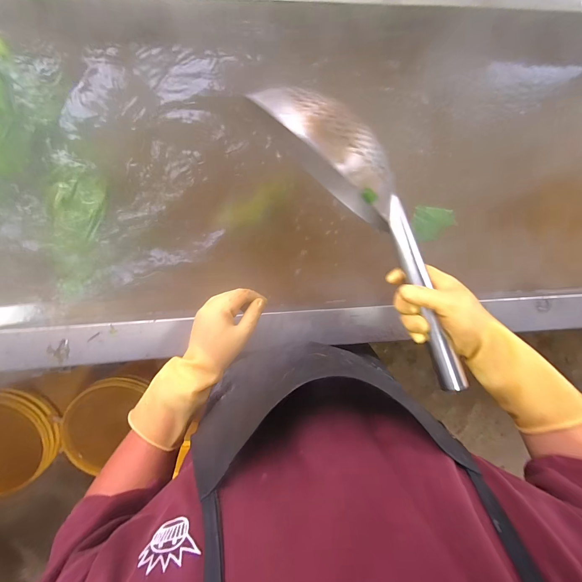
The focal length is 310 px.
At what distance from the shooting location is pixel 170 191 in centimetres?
57.1

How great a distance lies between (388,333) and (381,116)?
440 mm

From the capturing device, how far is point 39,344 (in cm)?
49.3

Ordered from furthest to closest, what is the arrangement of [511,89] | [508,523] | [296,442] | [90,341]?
[511,89] → [90,341] → [296,442] → [508,523]

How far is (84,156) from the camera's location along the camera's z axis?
543 mm

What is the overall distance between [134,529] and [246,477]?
0.093m

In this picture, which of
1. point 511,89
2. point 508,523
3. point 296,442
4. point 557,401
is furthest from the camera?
point 511,89

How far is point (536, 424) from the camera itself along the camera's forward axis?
0.345 metres

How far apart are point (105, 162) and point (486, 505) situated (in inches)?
27.18

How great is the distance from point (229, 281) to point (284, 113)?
0.343 metres

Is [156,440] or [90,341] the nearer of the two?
[156,440]

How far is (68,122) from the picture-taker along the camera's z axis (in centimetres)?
53.3

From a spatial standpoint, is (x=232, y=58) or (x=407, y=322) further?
(x=232, y=58)

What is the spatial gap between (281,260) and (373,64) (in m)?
0.408

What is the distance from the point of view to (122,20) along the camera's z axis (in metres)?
0.513

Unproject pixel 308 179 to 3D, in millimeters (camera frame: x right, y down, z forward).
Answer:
(35, -219, 605)

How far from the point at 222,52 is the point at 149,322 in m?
0.498

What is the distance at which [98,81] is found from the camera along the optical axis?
0.534 meters

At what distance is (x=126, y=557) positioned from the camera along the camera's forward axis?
211 mm

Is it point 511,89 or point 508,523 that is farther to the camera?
point 511,89

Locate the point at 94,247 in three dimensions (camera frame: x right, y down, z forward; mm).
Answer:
(-358, -79, 560)

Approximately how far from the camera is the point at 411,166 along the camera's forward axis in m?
0.653

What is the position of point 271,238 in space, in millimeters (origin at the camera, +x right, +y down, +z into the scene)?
(-39, -105, 617)
